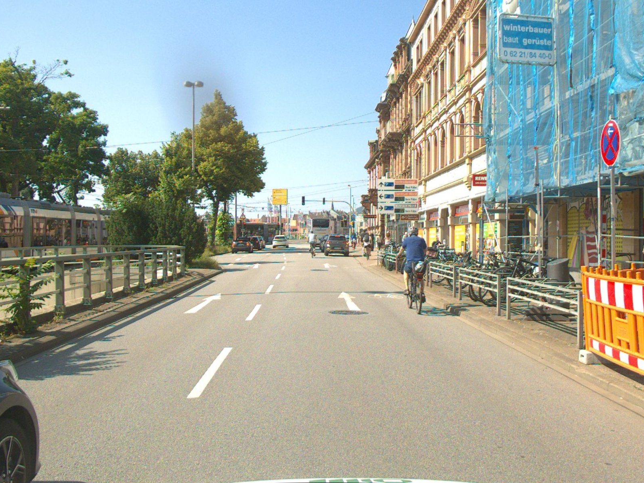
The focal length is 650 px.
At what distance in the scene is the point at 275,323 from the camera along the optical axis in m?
12.0

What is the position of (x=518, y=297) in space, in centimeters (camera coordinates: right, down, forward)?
(396, 107, 1309)

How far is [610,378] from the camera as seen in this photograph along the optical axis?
6.98 meters

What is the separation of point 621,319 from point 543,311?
187 inches

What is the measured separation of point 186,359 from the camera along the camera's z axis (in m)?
8.76

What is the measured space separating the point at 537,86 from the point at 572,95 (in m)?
2.03

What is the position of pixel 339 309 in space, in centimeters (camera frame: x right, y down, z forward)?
(38, 140, 1403)

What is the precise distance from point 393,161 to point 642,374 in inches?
2163

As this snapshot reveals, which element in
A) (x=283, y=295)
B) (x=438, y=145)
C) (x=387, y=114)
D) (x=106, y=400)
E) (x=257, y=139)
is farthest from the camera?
(x=387, y=114)

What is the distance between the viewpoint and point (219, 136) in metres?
56.6

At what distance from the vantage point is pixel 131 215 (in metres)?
30.2

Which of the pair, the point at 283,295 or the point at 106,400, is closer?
the point at 106,400

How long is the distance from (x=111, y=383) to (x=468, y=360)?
173 inches

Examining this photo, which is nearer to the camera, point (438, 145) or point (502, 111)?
point (502, 111)

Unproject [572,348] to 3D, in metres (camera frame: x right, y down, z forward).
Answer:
(3.34, 1.36, 8.67)

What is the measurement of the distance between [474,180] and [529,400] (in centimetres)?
2299

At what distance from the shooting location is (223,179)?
56.7m

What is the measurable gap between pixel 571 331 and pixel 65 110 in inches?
2023

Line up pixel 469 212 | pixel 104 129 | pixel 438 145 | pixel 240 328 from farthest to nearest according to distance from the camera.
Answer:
pixel 104 129, pixel 438 145, pixel 469 212, pixel 240 328

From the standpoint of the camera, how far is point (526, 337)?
979cm

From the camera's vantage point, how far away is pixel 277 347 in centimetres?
941

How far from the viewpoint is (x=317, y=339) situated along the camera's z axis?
33.0 feet

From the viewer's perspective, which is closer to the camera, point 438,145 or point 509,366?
point 509,366
